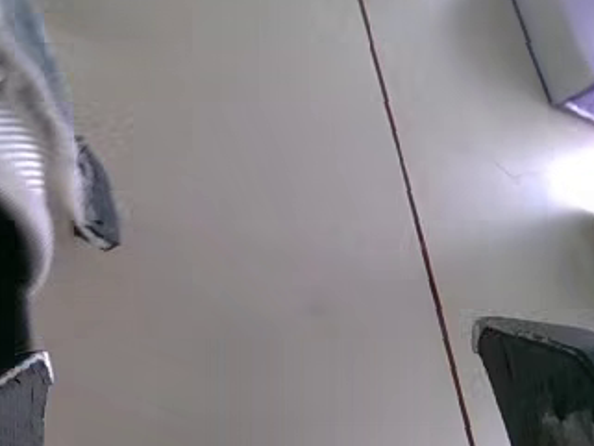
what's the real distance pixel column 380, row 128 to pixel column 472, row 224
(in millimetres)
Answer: 68
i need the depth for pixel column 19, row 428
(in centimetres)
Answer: 8.6
